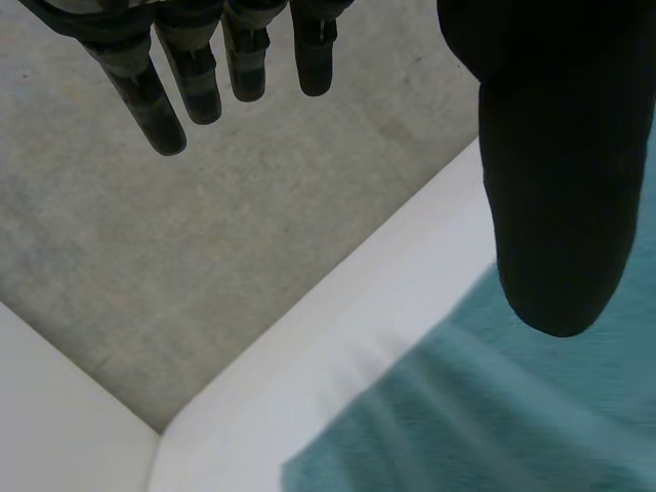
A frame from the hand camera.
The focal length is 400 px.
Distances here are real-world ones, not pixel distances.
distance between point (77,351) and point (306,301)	0.34 m
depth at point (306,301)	0.63 m
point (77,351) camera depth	0.58 m
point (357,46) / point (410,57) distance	0.09 m
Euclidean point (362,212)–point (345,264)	0.09 m
